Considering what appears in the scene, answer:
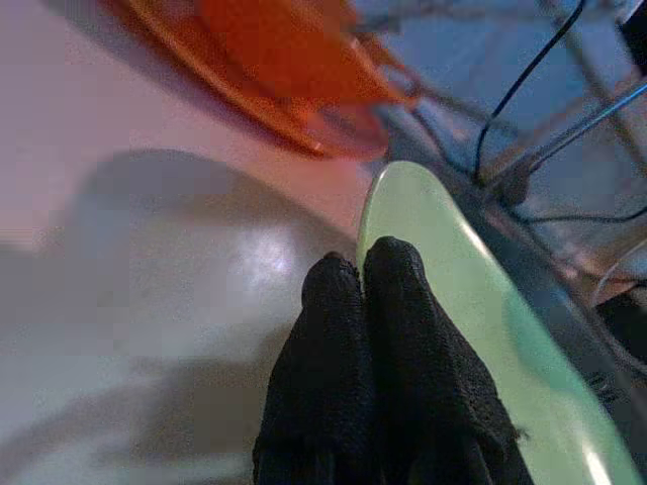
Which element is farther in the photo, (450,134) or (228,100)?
(450,134)

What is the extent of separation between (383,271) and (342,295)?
13 millimetres

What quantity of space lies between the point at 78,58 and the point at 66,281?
9.9 centimetres

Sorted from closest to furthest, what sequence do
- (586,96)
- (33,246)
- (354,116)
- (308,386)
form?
(308,386) < (33,246) < (354,116) < (586,96)

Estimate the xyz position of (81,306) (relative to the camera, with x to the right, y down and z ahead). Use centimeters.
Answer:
(-6.1, 1.5, 10.1)

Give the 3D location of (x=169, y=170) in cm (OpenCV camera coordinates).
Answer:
(-5.9, -2.9, 15.3)

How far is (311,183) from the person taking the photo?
23.2 centimetres

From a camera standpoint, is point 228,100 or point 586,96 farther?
point 586,96

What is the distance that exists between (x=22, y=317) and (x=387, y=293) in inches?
3.20

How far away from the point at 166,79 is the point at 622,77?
22.17 inches

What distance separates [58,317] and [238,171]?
10.5 centimetres

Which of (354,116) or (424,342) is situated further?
(354,116)

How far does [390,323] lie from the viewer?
0.07m

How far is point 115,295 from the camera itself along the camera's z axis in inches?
4.30

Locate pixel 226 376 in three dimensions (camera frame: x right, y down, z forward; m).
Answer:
(-0.029, 0.037, 0.118)

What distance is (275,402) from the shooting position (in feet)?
0.21

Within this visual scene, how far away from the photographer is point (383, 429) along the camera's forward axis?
2.39 inches

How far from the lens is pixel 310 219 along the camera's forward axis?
0.678 feet

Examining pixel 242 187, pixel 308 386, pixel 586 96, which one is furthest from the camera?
pixel 586 96

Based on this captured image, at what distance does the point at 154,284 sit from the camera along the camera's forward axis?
119mm

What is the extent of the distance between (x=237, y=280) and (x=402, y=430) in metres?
0.10

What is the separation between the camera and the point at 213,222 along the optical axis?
6.04 inches

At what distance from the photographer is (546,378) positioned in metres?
0.22
